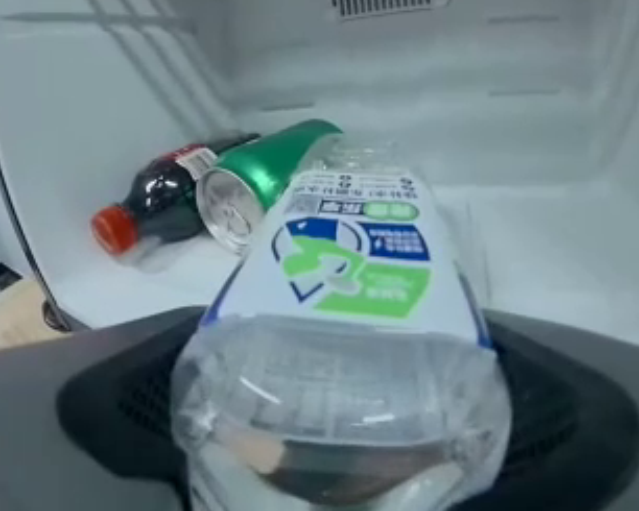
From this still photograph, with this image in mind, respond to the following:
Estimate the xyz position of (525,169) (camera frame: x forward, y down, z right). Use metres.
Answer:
(0.218, -0.061, 0.167)

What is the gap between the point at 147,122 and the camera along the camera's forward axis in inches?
8.40

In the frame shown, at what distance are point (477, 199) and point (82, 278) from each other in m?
0.28

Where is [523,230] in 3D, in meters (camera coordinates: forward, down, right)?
(0.177, -0.010, 0.127)

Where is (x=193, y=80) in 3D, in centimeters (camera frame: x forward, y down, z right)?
(24.1, -14.9, -11.7)

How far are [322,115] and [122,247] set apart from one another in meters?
0.19

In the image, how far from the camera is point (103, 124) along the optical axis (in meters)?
0.18

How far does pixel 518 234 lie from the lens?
0.574 feet

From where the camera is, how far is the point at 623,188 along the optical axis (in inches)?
6.35

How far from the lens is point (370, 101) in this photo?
234mm

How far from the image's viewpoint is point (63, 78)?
0.15 meters

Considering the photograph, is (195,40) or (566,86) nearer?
(566,86)

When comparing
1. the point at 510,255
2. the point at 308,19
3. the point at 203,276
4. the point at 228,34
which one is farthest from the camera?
the point at 228,34

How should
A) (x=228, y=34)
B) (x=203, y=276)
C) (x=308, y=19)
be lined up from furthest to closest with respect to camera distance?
(x=228, y=34) → (x=308, y=19) → (x=203, y=276)

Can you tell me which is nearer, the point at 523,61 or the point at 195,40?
the point at 523,61

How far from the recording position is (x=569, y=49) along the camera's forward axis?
155 mm

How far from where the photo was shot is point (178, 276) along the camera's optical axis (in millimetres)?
190

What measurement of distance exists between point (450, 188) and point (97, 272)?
0.884 ft

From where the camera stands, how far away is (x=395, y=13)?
186 mm

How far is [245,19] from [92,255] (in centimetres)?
23.1

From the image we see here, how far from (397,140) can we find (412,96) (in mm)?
39

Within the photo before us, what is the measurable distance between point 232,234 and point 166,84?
146mm

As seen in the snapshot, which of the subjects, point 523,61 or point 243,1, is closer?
point 523,61
